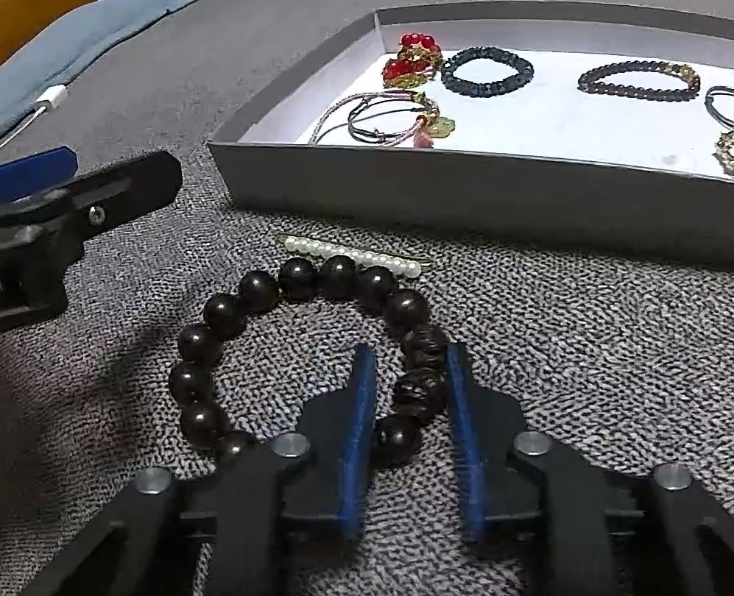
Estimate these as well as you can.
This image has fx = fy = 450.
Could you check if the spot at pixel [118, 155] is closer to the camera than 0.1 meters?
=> No
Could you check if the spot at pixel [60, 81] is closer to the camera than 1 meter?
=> Yes
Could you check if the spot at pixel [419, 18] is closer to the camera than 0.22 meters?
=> No
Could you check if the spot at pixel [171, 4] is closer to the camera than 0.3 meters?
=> No
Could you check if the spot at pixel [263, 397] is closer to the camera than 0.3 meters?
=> Yes
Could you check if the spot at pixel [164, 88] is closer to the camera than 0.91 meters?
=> Yes
